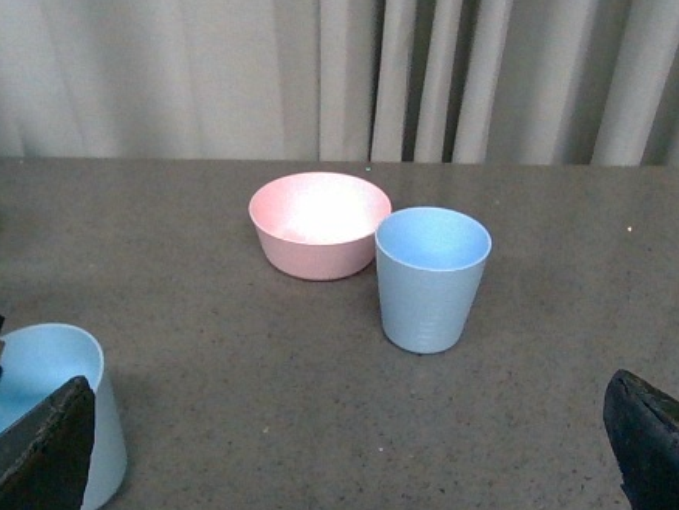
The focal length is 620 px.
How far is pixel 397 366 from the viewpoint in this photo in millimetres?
434

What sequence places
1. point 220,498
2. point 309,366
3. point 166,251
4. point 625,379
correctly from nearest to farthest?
point 625,379 → point 220,498 → point 309,366 → point 166,251

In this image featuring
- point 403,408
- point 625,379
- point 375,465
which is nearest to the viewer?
point 625,379

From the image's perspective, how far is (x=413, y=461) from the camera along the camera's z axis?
367 mm

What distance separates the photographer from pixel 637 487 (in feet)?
0.31

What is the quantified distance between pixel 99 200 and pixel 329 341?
1.044ft

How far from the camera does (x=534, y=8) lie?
0.62 m

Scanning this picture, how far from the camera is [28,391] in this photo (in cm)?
32.3

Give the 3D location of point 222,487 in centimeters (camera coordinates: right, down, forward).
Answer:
(-6.7, 13.2, 34.7)

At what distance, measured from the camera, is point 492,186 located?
0.67m

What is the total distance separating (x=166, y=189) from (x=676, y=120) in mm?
564

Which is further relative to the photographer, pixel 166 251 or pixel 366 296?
pixel 166 251

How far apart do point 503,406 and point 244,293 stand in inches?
8.46

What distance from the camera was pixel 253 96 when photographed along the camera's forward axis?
2.194ft

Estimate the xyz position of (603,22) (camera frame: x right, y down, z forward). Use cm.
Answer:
(27.0, -23.8, 64.7)

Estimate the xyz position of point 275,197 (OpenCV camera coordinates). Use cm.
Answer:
(-5.9, -5.2, 56.1)

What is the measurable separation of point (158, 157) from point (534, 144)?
1.430 ft

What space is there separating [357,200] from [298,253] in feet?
0.33

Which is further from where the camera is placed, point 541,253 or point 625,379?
point 541,253

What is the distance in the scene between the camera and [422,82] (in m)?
0.66

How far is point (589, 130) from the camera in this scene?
728mm

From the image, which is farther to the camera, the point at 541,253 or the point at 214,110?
the point at 214,110

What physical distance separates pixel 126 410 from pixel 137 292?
0.425 ft
